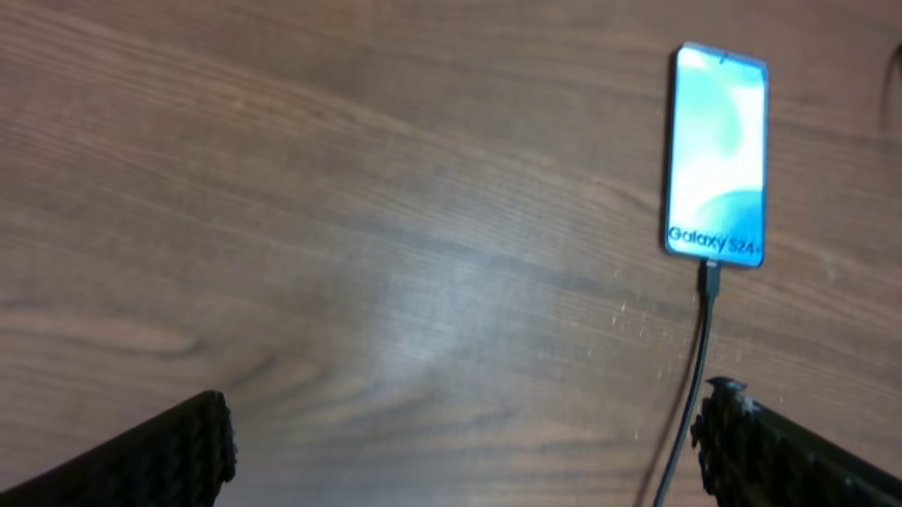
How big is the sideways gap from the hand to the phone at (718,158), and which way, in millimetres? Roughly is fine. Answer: 188 to the right
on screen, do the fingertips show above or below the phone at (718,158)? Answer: below
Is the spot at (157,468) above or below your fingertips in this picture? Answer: below
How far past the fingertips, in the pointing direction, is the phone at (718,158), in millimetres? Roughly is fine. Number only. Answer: 248
